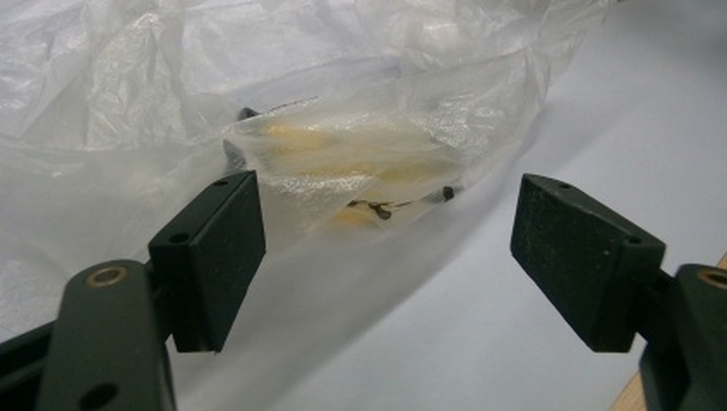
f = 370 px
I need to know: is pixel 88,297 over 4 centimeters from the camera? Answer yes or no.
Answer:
Yes
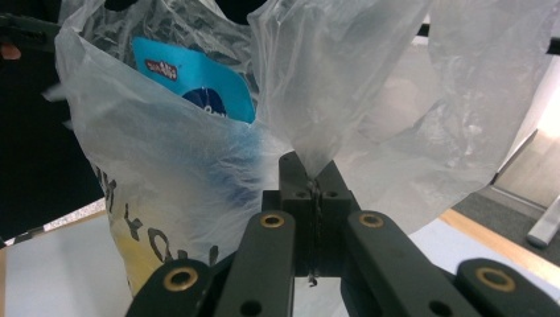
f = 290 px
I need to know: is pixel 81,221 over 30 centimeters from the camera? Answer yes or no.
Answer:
Yes
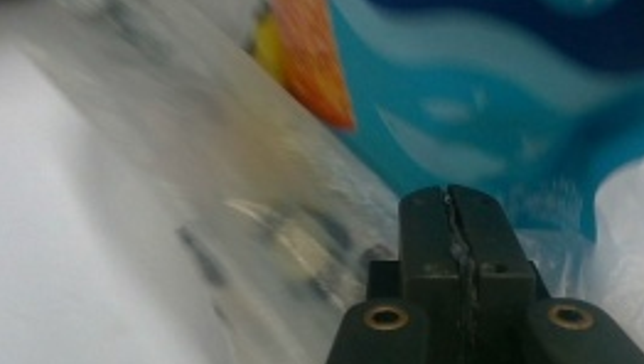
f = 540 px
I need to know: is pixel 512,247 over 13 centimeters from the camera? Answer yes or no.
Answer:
No
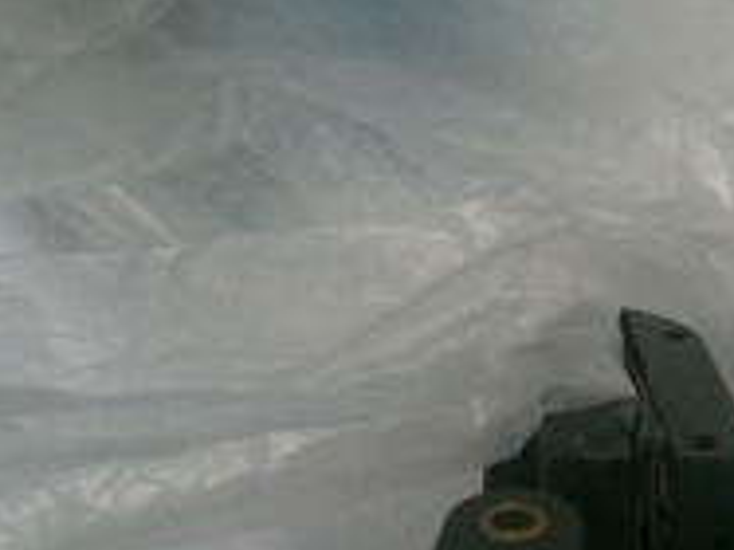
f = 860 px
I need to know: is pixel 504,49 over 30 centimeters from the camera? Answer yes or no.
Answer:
No
